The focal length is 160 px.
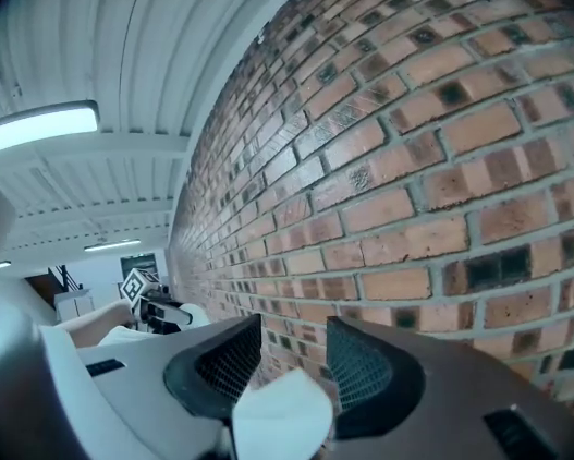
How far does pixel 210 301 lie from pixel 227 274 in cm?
52.7

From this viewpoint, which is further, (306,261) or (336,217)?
(306,261)

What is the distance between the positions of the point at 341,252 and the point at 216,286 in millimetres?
845

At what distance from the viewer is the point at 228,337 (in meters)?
0.07

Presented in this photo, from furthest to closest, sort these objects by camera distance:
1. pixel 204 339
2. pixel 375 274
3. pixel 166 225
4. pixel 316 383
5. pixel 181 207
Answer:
pixel 166 225 → pixel 181 207 → pixel 316 383 → pixel 375 274 → pixel 204 339

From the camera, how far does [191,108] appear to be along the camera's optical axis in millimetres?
1093

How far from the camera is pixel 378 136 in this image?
22.6 cm

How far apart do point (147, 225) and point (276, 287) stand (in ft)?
13.64

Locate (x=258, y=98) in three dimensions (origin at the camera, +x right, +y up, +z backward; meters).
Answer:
(-0.090, 0.418, -0.442)

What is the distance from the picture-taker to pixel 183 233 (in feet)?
5.24

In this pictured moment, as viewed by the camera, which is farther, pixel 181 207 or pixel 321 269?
pixel 181 207

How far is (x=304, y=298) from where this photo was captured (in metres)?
0.38

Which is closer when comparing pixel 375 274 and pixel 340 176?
pixel 375 274

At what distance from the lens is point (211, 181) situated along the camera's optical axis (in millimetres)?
774

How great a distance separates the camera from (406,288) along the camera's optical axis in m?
0.21

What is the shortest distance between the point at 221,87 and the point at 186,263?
5.435ft

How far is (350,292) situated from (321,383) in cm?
31.8

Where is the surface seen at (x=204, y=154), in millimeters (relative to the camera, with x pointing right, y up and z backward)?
(-479, 441, -851)

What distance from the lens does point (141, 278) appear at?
0.952ft

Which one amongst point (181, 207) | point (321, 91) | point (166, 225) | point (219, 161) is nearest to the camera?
point (321, 91)

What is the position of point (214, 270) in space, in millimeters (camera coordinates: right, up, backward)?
(-421, -234, -885)

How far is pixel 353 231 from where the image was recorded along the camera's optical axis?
27.8 centimetres

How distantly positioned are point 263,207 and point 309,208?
172 millimetres
